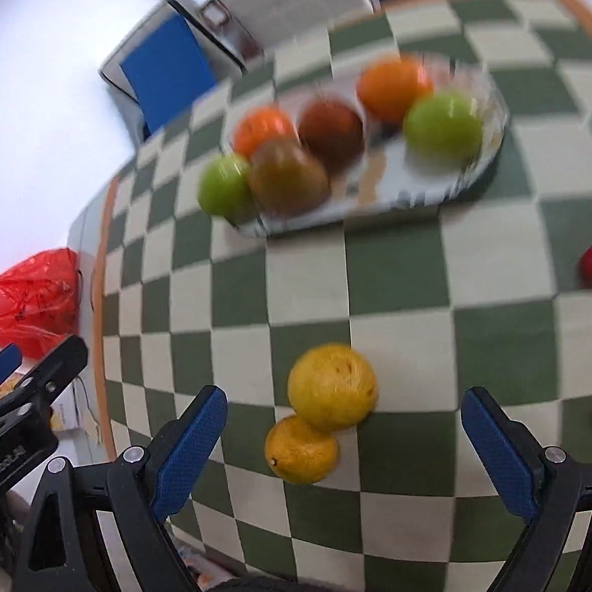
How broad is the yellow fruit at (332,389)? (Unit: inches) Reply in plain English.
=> The yellow fruit at (332,389) measures 2.3 inches across.
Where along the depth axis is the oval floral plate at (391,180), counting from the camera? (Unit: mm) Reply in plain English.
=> From the viewpoint of this photo, the oval floral plate at (391,180) is 233 millimeters away.
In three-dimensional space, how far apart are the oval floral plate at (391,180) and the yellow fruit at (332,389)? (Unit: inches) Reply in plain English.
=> A straight line from the oval floral plate at (391,180) to the yellow fruit at (332,389) would be 6.5 inches long.
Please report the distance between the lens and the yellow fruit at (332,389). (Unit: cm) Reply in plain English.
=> The camera is separated from the yellow fruit at (332,389) by 19.2 centimeters.
